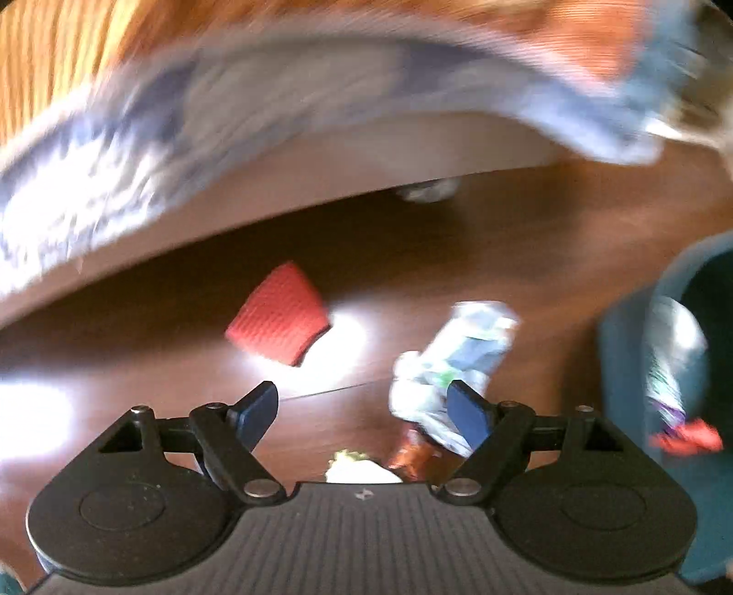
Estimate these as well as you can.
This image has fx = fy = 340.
Input: The point at x=588, y=236 or the point at x=532, y=440, farther from camera? Use a full sentence.
Output: Measured from the camera, the farther of the point at x=588, y=236 and the point at x=532, y=440 is the point at x=588, y=236.
Input: Where along the depth axis is the point at x=365, y=230, counting from the camera? Give it in cm. Use a full sentence.
Output: The depth of the point at x=365, y=230 is 38.0 centimeters.
Input: the camera and the point at x=560, y=192 less than 20 centimeters apart? Return a boolean.
Output: false
Input: Estimate the camera's range to the point at x=295, y=362. Give it in cm. Use a full sentence.
Output: The point at x=295, y=362 appears at a camera distance of 35.5 centimeters.
Input: The point at x=560, y=192 and the point at x=588, y=236: distance? Give it in cm. Use a full sentence.
Output: From the point at x=560, y=192 to the point at x=588, y=236 it is 7.1 centimeters.
